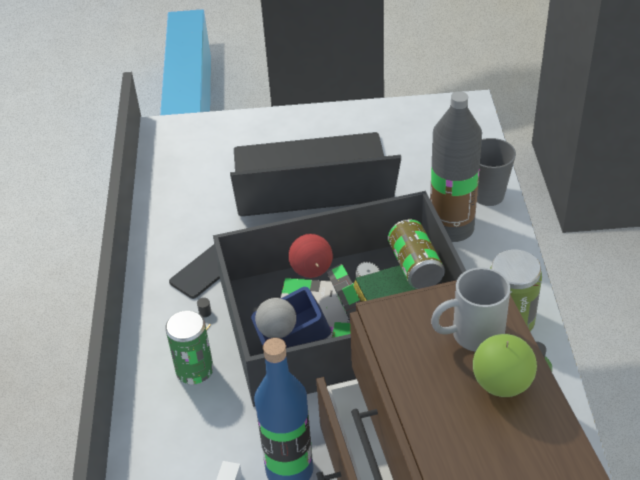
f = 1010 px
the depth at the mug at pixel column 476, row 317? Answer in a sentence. It's roughly 4.4 ft from the lens.
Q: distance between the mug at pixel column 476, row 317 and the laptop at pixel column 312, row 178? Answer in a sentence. I'd say 2.0 ft.
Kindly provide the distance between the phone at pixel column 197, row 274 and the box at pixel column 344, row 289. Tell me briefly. roughly 1.1 ft
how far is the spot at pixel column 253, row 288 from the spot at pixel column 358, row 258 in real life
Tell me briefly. Close to 0.7 ft.
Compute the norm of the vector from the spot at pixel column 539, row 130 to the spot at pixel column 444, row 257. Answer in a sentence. They're about 5.2 ft apart.
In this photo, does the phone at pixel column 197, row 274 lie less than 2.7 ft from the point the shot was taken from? No.
